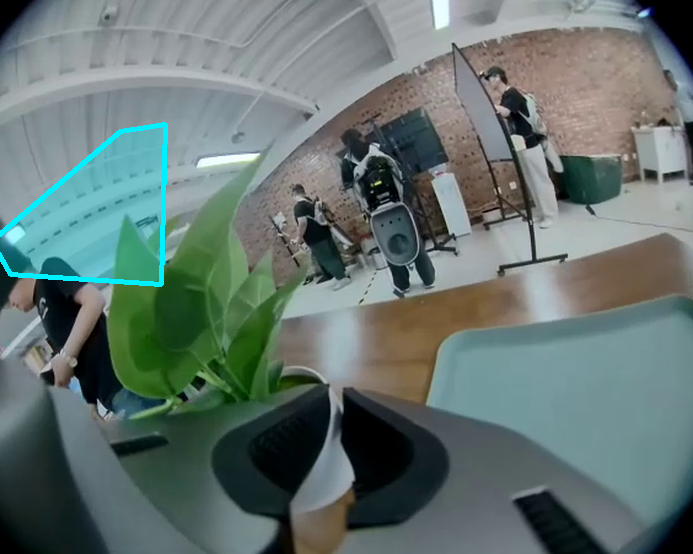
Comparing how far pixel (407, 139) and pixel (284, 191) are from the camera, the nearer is pixel (407, 139).
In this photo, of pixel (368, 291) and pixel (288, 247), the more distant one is pixel (288, 247).
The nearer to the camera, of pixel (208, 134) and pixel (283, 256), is pixel (208, 134).
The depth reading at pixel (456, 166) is 7.4 ft.
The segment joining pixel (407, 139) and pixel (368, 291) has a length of 6.1 ft.
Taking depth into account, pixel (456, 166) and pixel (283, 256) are 12.8 ft apart.
